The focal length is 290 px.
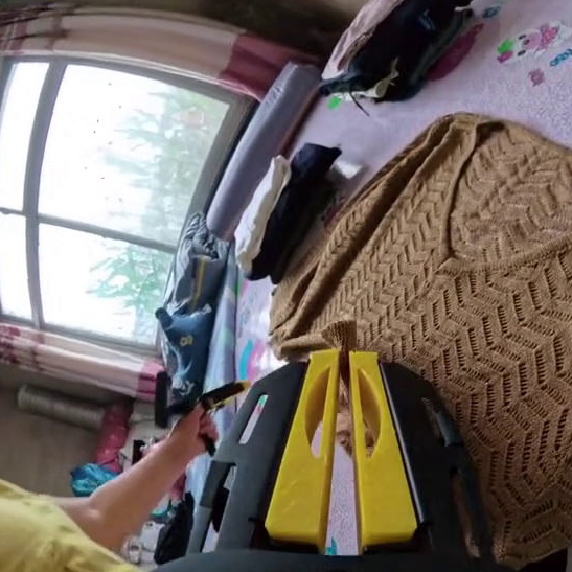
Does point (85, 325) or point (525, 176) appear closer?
point (525, 176)

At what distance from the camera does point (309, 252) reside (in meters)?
0.772

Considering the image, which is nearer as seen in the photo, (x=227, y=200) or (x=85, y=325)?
(x=227, y=200)

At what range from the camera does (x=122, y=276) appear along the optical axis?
2.592 m

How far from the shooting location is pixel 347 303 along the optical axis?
51.5 centimetres

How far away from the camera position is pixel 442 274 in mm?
333

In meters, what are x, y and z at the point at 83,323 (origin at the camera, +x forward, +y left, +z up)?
(2.754, 2.149, -0.278)

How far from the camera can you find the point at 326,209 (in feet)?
2.516

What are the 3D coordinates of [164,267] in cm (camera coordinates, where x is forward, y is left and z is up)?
(260.8, 109.2, 20.0)

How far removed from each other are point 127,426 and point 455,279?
334.2 centimetres

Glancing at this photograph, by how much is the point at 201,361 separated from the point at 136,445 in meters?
1.153

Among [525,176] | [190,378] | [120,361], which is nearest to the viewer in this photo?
[525,176]

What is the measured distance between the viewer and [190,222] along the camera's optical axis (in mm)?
1955

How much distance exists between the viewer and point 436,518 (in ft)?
0.148

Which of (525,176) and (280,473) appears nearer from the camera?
(280,473)

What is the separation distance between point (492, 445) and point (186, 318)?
1.554m

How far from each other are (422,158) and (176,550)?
1.550 metres

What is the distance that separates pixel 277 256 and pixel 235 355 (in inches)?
19.99

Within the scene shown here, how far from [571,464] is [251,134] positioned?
173.2 cm

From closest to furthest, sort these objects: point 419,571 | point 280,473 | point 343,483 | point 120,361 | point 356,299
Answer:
point 419,571, point 280,473, point 343,483, point 356,299, point 120,361

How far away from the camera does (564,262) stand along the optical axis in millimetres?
197

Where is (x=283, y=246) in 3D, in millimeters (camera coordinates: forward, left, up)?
(839, 8, 112)

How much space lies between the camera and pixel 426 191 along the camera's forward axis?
1.386 feet
